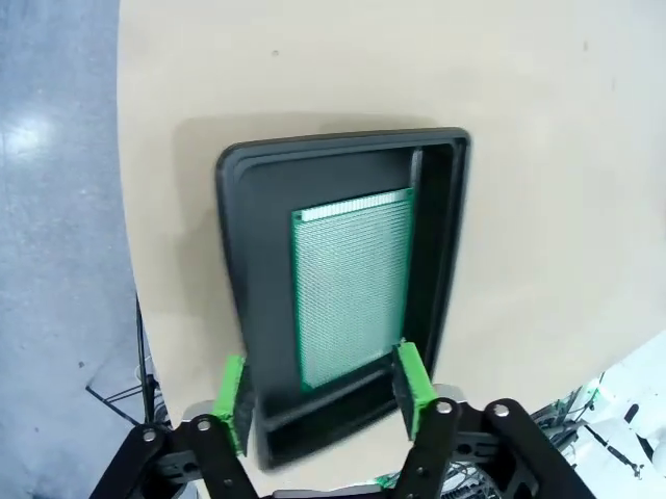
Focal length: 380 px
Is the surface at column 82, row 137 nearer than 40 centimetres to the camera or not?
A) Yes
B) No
B
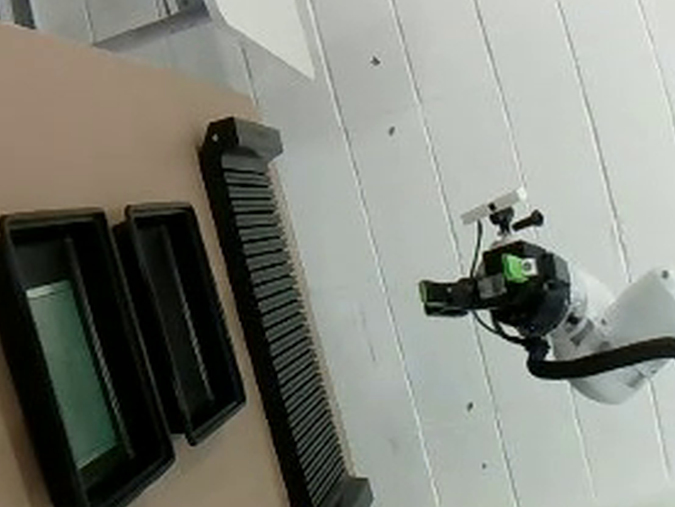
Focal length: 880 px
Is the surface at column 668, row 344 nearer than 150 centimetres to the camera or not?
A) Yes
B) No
A
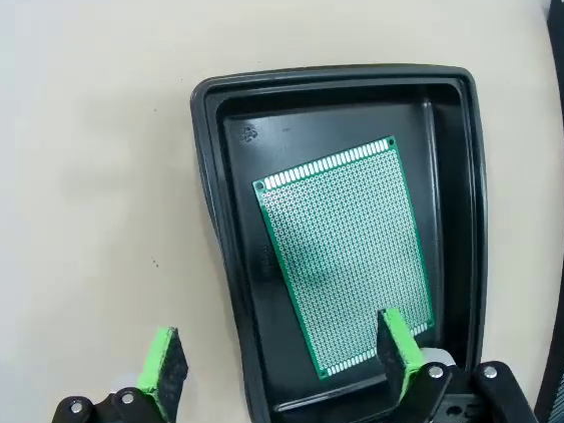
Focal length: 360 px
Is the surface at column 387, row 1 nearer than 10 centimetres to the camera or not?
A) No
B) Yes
A
